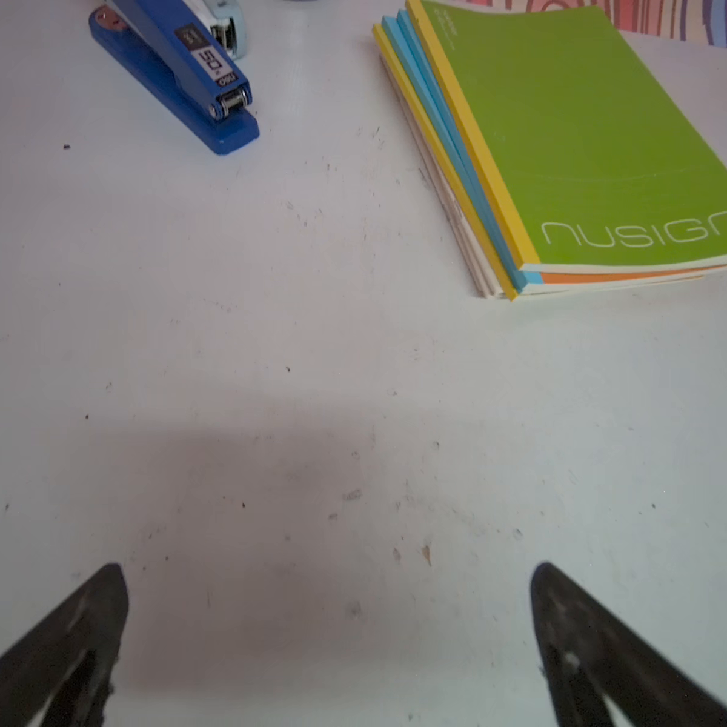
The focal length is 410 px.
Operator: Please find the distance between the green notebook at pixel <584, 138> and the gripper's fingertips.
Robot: 0.264 m
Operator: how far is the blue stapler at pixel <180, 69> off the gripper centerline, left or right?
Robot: left 0.079 m
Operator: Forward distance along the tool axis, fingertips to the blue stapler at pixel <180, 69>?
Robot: 0.204 m
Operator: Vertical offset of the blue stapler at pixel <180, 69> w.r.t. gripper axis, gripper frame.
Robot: up 0.119 m
